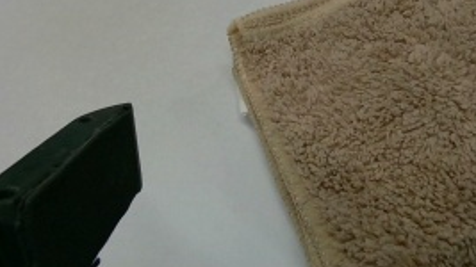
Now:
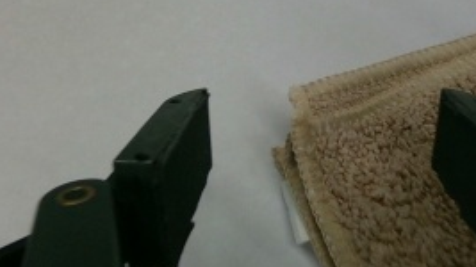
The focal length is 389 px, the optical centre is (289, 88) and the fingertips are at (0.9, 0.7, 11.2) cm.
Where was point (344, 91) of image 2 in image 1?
[269, 17]
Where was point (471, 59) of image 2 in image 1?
out of view
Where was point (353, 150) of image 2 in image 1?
[275, 52]
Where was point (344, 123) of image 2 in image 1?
[268, 35]
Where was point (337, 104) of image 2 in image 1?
[263, 24]
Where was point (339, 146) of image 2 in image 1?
[264, 49]
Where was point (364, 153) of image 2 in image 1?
[283, 53]
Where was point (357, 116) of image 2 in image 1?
[277, 31]
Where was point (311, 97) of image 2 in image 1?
[245, 22]
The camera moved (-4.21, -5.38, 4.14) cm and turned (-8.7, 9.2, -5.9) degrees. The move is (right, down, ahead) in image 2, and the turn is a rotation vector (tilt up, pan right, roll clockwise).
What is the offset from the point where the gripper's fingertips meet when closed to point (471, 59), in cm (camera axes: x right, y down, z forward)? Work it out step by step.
In image 1: out of view, so can't triangulate
Estimated depth ≈ 12.2 cm
Right of the camera = (x − centre x) × depth ÷ focal length = (471 − 289) × 12.2 ÷ 389 = 5.7 cm
Down from the camera = (y − centre y) × depth ÷ focal length = (59 − 88) × 12.2 ÷ 389 = -0.9 cm
Offset = (right, down, depth) − fingertips = (5.7, -0.9, 12.2) − (0.9, 0.7, 11.2) = (4.8, -1.6, 1.0) cm
Would the fingertips close on that exact spot? maybe
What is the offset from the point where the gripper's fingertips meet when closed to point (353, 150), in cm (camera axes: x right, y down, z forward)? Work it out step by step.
In image 1: (275, 52)
Lens distortion: small
With the camera's turn undone = (275, 52) rotated by (8.7, -9.2, 5.9) degrees = (217, -15)
Shift in y = -15 − 150 = -165 px
Pixels from centre = -15 − 88 = -103 px
Depth = (focal length × move down − pixels from centre × move ahead) ÷ shift = (389 × (-5.38) − (-103) × 4.14) ÷ (-165) = (-2092.82 − (-426.42)) ÷ (-165) = -1666.4 ÷ (-165) = 10.1 cm
Right of the camera = (x − centre x) × depth ÷ focal length = (353 − 289) × 10.1 ÷ 389 = 1.7 cm
Down from the camera = (y − centre y) × depth ÷ focal length = (150 − 88) × 10.1 ÷ 389 = 1.6 cm
Offset = (right, down, depth) − fingertips = (1.7, 1.6, 10.1) − (0.9, 0.7, 11.2) = (0.8, 0.9, -1.1) cm
Would the fingertips close on that exact spot? yes
